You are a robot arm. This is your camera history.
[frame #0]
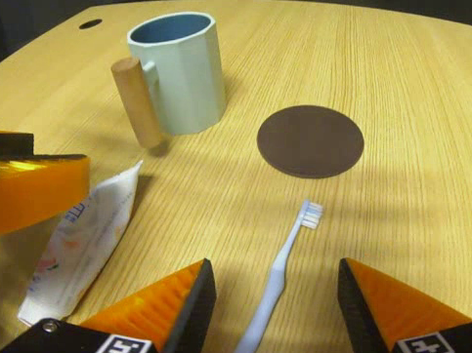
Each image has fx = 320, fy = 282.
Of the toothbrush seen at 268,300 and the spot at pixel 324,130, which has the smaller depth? the toothbrush seen at 268,300
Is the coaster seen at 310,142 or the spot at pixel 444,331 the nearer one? the spot at pixel 444,331
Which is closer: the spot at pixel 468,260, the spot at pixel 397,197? the spot at pixel 468,260
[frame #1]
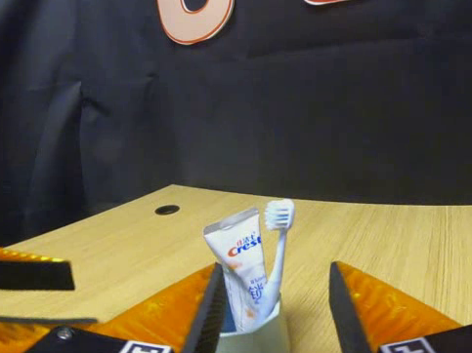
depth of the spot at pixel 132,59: 70.8 cm
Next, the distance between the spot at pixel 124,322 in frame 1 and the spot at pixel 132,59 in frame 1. 75.5 cm
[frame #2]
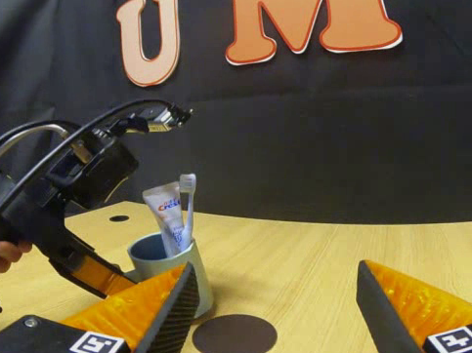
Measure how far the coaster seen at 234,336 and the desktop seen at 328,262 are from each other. 22.5 cm
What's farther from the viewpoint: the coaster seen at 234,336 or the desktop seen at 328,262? the desktop
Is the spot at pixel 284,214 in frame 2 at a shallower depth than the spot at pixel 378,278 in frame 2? no
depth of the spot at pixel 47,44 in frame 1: 70.1 cm
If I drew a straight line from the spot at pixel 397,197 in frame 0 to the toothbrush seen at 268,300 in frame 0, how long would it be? 12.2 cm
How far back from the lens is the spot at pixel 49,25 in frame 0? 58.2 cm
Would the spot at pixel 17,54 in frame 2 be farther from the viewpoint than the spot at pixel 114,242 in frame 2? yes
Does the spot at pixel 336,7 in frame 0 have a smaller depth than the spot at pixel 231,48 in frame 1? yes
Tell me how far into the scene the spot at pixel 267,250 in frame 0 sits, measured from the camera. 19.2 cm
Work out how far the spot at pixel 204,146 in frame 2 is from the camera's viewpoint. 76.1 cm
